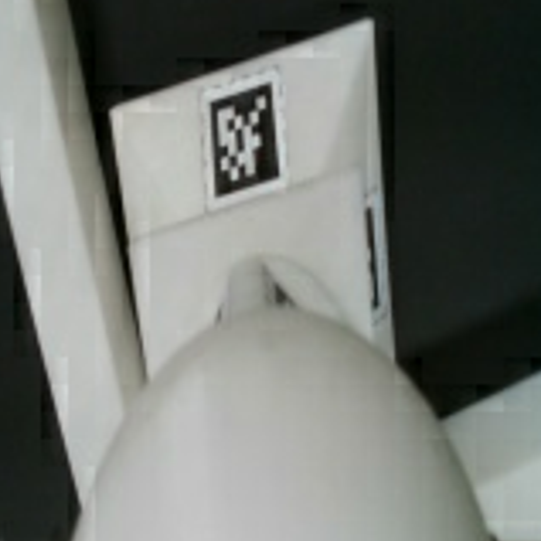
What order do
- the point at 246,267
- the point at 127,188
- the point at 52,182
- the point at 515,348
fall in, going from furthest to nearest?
the point at 515,348
the point at 127,188
the point at 52,182
the point at 246,267

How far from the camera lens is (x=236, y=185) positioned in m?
0.17

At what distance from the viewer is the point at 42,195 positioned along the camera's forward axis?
0.16m

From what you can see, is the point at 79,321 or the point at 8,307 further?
the point at 8,307

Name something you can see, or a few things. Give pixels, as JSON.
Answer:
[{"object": "bulb", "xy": [260, 495]}]

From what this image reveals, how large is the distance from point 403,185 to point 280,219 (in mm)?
78

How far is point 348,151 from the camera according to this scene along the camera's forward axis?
176 millimetres

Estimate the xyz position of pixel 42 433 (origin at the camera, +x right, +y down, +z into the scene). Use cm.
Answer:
(-8.7, 3.5, 20.1)

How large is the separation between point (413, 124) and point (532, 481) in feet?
0.25

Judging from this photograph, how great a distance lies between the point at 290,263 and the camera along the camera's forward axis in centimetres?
12.9

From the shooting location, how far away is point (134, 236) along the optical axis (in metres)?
0.18

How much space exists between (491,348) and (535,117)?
0.156 feet

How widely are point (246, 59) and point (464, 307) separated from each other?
3.65 inches

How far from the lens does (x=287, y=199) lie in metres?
0.13

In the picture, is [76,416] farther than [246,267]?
Yes

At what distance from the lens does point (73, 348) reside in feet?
0.55

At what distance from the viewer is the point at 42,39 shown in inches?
5.98

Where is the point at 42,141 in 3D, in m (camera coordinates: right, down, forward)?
(-0.067, -0.021, 0.156)
